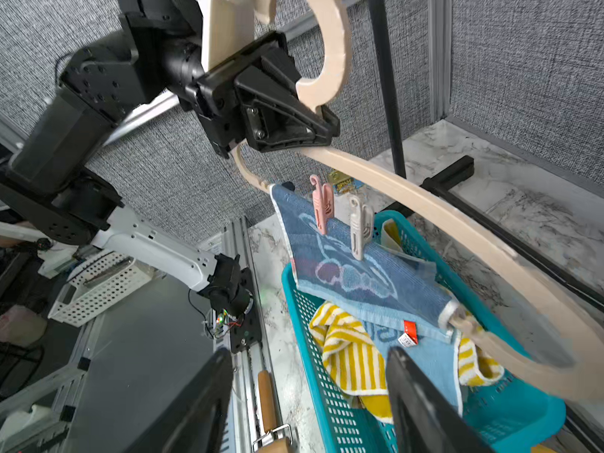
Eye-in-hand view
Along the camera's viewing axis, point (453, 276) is 0.38 meters out.
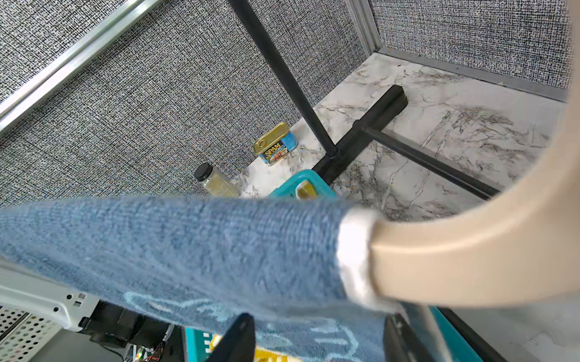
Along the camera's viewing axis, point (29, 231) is 0.16 meters out.
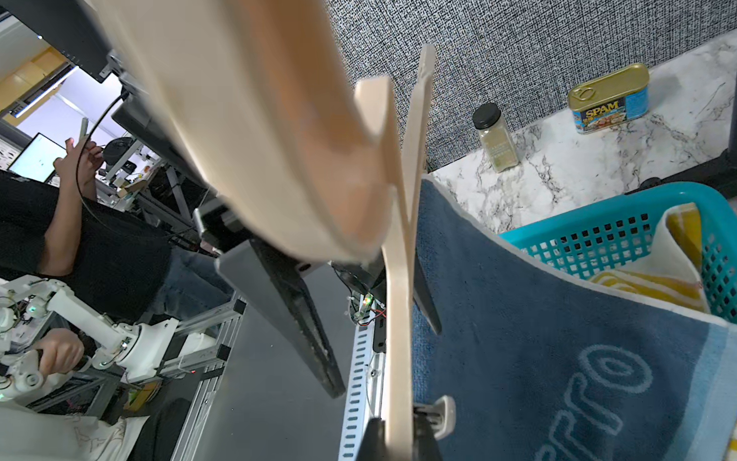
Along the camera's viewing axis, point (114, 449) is 0.91 meters out.
